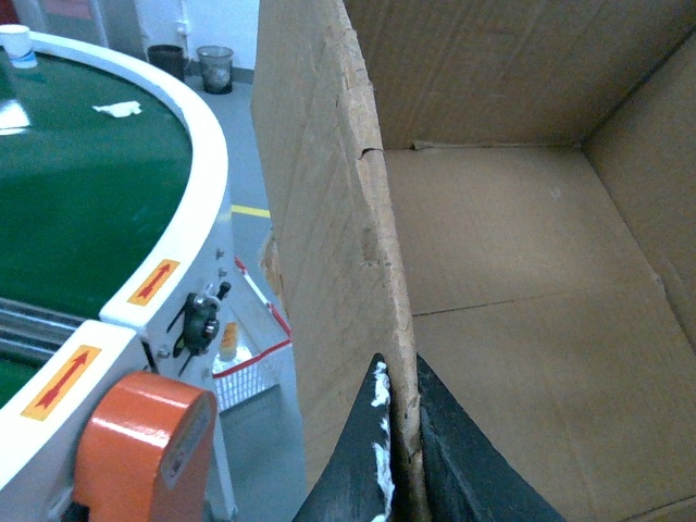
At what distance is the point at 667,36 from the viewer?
1.022 ft

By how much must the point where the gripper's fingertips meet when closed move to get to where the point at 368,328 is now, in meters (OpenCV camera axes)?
(-0.006, -0.009, 0.001)

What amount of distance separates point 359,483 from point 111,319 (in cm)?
48.7

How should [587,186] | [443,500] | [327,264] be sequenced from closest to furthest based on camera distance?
[443,500], [327,264], [587,186]

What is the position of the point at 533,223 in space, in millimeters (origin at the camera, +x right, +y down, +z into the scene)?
(144, -39, 360)

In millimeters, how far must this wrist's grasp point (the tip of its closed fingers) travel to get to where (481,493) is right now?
40

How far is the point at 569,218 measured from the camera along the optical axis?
37.0 centimetres

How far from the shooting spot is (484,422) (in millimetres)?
274

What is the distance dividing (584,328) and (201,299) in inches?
18.88

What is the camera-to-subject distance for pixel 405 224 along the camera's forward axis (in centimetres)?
33.3

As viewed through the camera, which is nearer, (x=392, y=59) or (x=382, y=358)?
(x=382, y=358)

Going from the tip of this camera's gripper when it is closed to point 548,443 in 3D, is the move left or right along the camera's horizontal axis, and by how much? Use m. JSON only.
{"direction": "right", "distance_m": 0.111}

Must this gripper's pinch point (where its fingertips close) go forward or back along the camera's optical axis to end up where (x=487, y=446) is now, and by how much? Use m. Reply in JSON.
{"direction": "back", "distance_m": 0.031}

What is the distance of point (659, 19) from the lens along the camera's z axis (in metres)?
0.30

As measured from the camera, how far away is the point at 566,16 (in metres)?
0.28

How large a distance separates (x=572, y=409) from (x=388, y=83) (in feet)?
0.82

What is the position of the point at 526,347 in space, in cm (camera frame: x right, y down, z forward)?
(11.7, 5.3, 30.5)

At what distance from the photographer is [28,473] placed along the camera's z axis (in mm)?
351

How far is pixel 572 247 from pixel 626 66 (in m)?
0.14

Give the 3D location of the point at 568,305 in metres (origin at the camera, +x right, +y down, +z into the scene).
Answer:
(0.158, 0.025, 0.329)

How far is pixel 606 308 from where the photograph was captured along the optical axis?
0.33 meters

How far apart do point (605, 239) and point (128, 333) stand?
18.49 inches

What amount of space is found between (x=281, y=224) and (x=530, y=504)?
0.576 feet

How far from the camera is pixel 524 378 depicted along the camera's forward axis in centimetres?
29.3

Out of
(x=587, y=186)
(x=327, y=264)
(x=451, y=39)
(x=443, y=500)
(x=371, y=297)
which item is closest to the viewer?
(x=443, y=500)

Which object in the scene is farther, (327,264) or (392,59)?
(392,59)

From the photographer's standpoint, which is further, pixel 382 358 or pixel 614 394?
pixel 614 394
